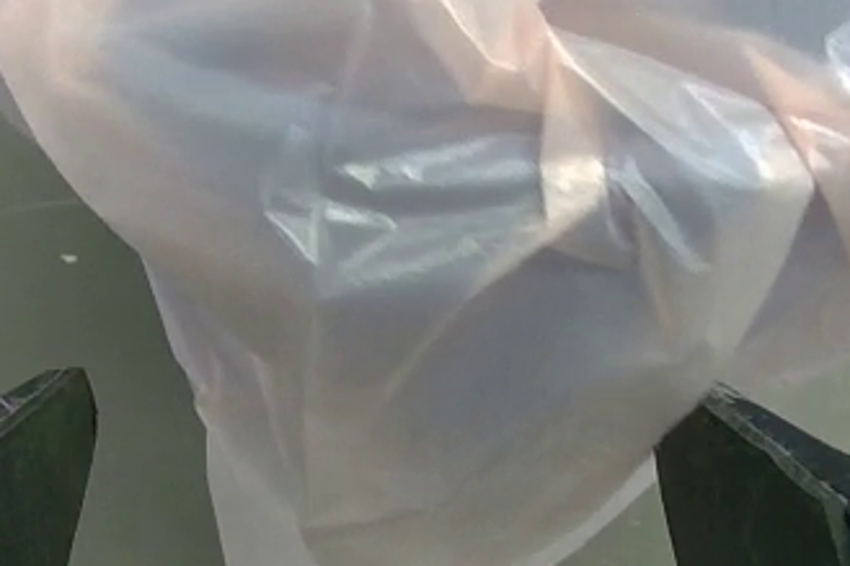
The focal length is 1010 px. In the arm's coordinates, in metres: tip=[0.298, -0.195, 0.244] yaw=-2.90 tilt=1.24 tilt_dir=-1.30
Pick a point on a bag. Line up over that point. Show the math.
Bag: pixel (520, 89)
Where the gripper would land: (365, 395)
Error right in the image: about 0.022 m
Error up in the image: about 0.018 m
Image right, in the arm's axes = (cos(yaw), sin(yaw)) = (cos(-2.90), sin(-2.90)) = (-0.971, -0.239)
Image up, in the arm's axes = (-sin(yaw), cos(yaw)) = (0.239, -0.971)
Move = error right * image right + error up * image up = 0.022 * (-0.971, -0.239) + 0.018 * (0.239, -0.971) = (-0.017, -0.023) m
Goal = tip + move = (0.298, -0.195) + (-0.017, -0.023) = (0.281, -0.218) m
Length of the move = sqrt((-0.017)^2 + (-0.023)^2) = 0.029 m
Lined up already (within 0.02 m)? 0.029 >= 0.02, so no
